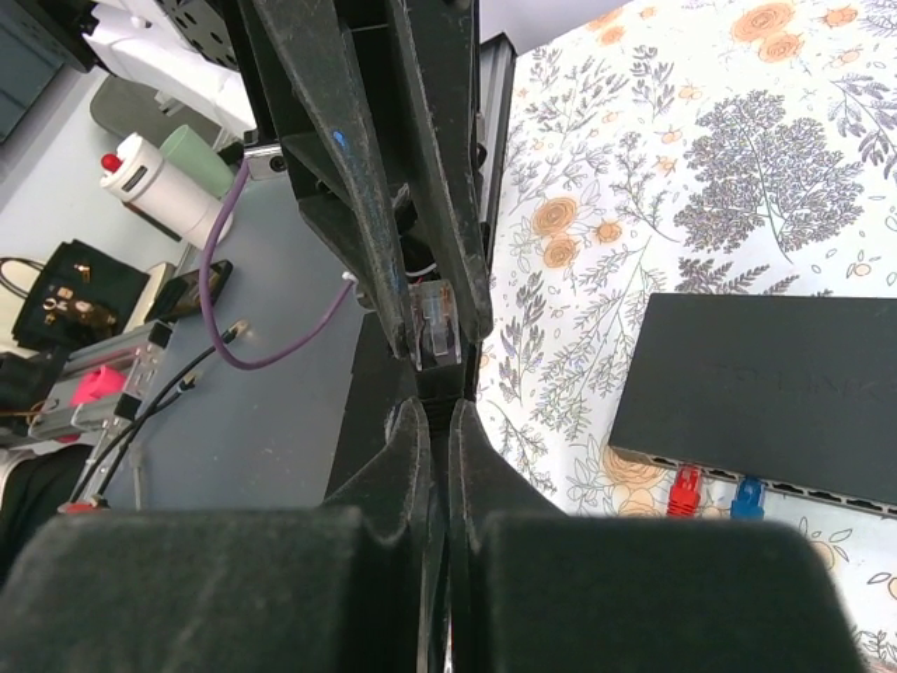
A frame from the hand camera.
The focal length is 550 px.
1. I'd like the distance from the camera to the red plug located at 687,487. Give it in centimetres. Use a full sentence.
In this image, the depth of the red plug located at 687,487 is roughly 27.9 centimeters.
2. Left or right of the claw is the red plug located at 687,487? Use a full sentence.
To center on the red plug located at 687,487, the arm must translate right.
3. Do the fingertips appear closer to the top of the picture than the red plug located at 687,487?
Yes.
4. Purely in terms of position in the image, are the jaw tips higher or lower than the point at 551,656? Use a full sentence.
In the image, the jaw tips appear higher than the point at 551,656.
